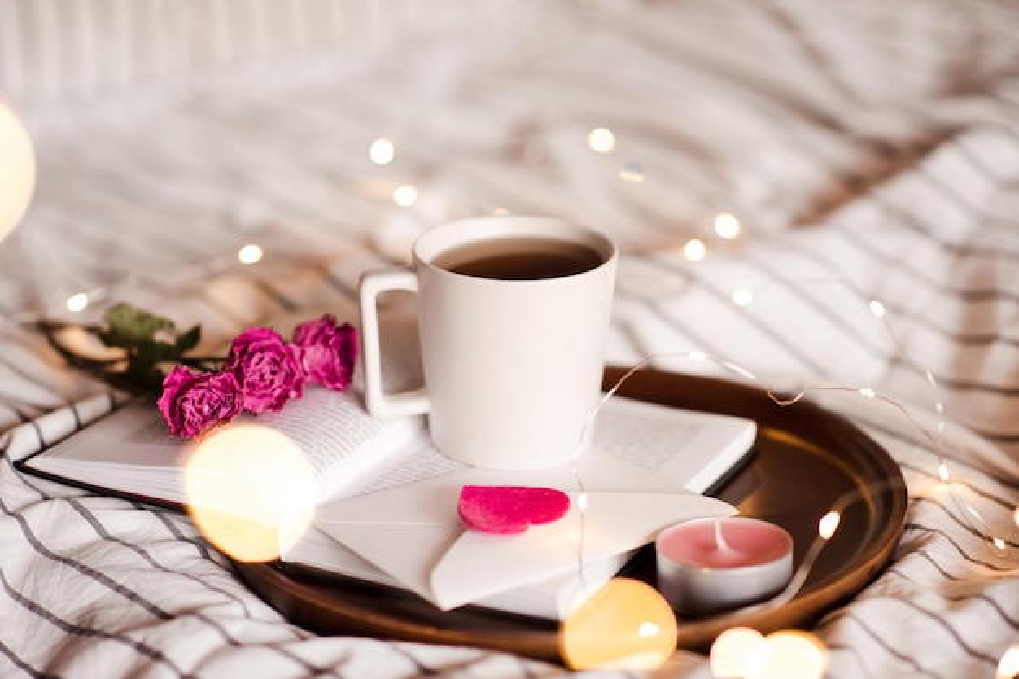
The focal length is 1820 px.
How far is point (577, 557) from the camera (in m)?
0.540
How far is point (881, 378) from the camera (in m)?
0.750
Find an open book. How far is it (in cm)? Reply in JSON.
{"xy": [420, 492], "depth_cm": 58.5}
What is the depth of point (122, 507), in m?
0.620
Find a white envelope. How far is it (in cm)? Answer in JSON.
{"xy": [516, 559], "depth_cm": 54.2}
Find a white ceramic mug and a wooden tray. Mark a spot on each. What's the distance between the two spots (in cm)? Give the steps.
White ceramic mug: at (500, 337), depth: about 57.9 cm
Wooden tray: at (764, 490), depth: about 61.2 cm
Gap across the image: about 10.3 cm
Depth gap = 61.2 - 57.9 = 3.3 cm
Straight-line distance = sqrt(gap across the image^2 + depth gap^2) = sqrt(10.3^2 + 3.3^2) = 10.8 cm
